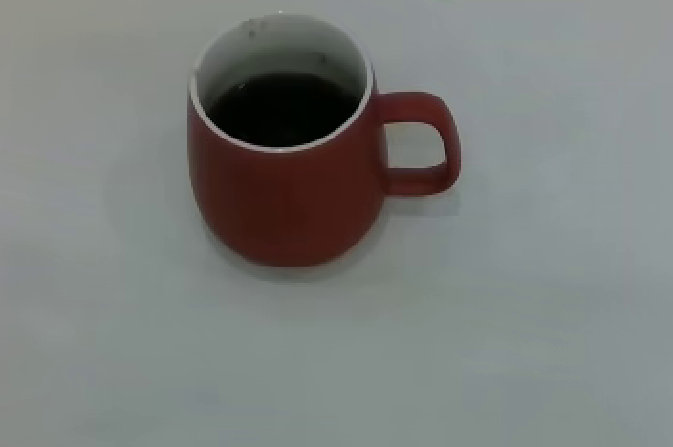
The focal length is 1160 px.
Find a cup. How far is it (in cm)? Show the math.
Position in the image: (287, 167)
Edge pixels: (240, 25), (368, 232)
Span in pixels = sqrt((368 - 240)^2 + (232 - 25)^2) = 243 px
True span ≈ 11.2 cm
Depth = focal length * true span / span in pixels = 1160 * 11.2 / 243 = 53.5 cm
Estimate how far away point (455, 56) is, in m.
0.637
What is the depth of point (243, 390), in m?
0.537
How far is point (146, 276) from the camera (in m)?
0.567
